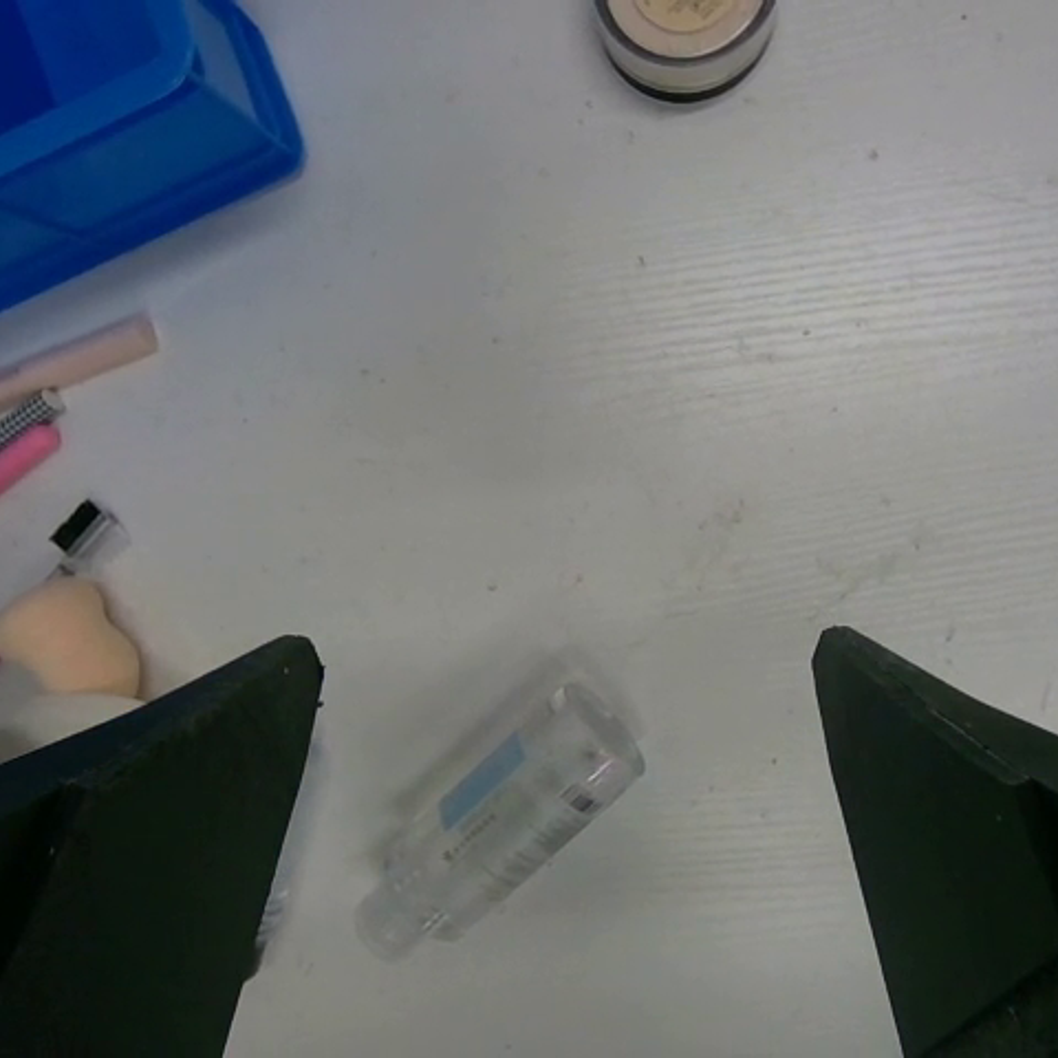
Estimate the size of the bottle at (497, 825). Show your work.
Real size ≈ 11.9 cm
Edges: (368, 944), (616, 718)
Size in pixels = sqrt((616 - 368)^2 + (944 - 718)^2) = 336 px
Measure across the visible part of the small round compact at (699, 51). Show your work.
Real size ≈ 5.2 cm
Edges: (607, 51), (763, 51)
Size in pixels = 763 - 607 = 156 px
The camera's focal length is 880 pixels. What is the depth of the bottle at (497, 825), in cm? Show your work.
Distance from the camera = focal length * real size / size in pixels = 880 * 11.9 / 336 = 31.2 cm
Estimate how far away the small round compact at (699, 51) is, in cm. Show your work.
Distance from the camera = focal length * real size / size in pixels = 880 * 5.2 / 156 = 29.3 cm
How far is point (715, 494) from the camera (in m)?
0.313
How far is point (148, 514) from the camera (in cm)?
33.9
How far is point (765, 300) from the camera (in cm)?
30.6
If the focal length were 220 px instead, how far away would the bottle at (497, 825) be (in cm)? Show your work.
Distance from the camera = focal length * real size / size in pixels = 220 * 11.9 / 336 = 7.8 cm
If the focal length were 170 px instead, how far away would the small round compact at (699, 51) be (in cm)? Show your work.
Distance from the camera = focal length * real size / size in pixels = 170 * 5.2 / 156 = 5.7 cm
